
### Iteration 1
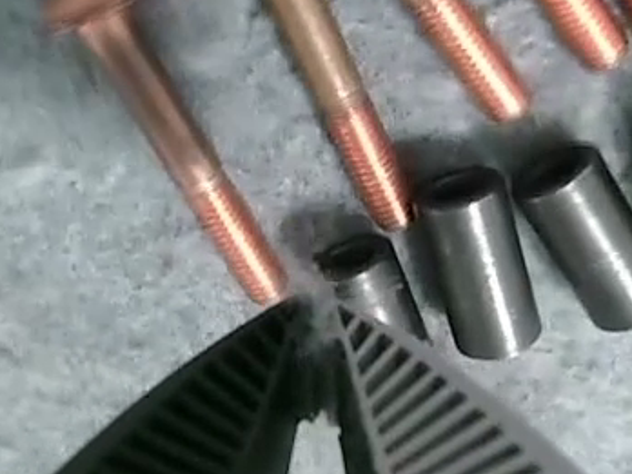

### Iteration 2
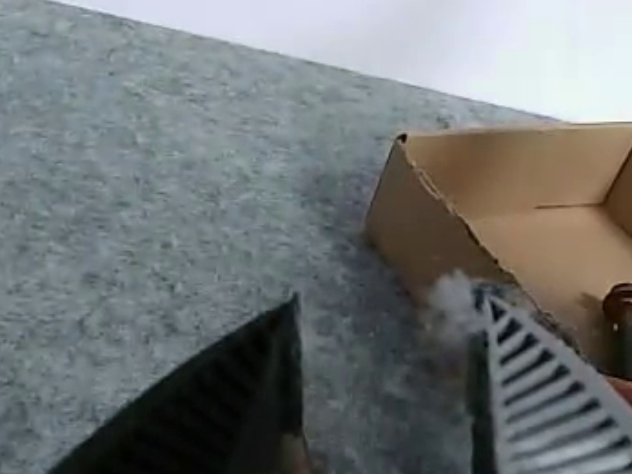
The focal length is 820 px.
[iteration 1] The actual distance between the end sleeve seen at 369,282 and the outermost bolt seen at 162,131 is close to 48 mm.
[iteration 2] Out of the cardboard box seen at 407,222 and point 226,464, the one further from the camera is the cardboard box seen at 407,222.
